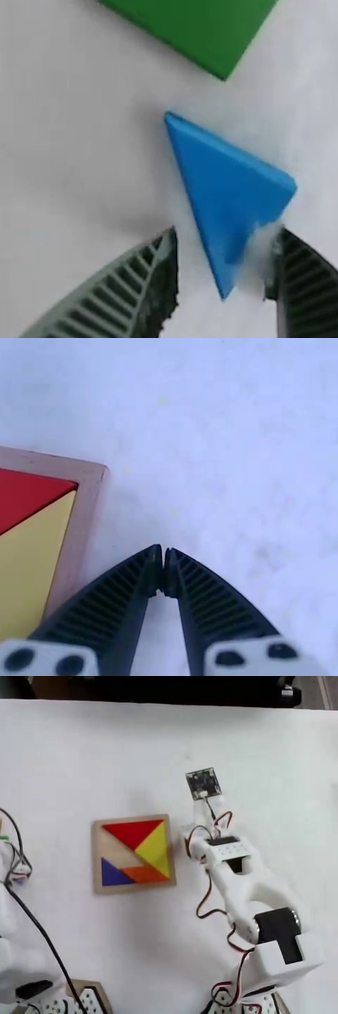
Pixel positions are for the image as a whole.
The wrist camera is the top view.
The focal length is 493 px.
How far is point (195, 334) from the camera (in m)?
0.131
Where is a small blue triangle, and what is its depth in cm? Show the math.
Position in the image: (229, 186)
Edges: (190, 207), (289, 176)
Apparent span = √((289 − 190)² + (207 − 176)²) = 104 px
Real span ≈ 2.4 cm
Distance from the camera = focal length × real span ÷ apparent span = 493 × 2.4 ÷ 104 = 11.4 cm
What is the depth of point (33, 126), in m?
0.114
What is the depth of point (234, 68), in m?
0.102
